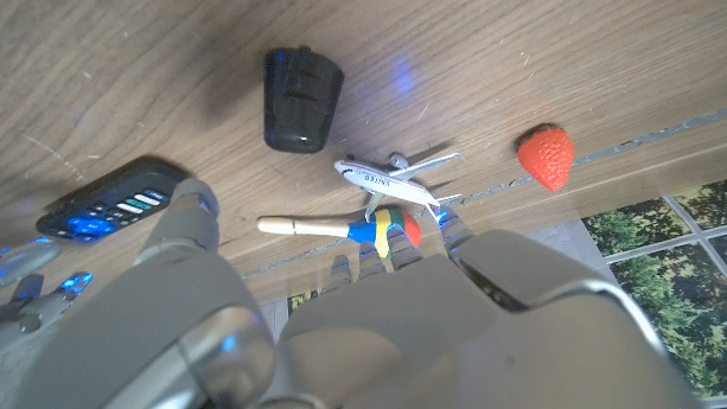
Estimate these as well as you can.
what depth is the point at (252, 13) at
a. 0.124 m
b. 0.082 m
a
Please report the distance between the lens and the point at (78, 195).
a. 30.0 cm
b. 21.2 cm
b
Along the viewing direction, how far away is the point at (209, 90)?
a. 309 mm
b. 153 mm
b
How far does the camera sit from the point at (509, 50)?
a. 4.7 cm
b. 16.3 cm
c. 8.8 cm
b
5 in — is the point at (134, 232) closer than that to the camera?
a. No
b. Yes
a
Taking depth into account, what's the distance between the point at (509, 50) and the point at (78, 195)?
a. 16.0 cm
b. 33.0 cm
b
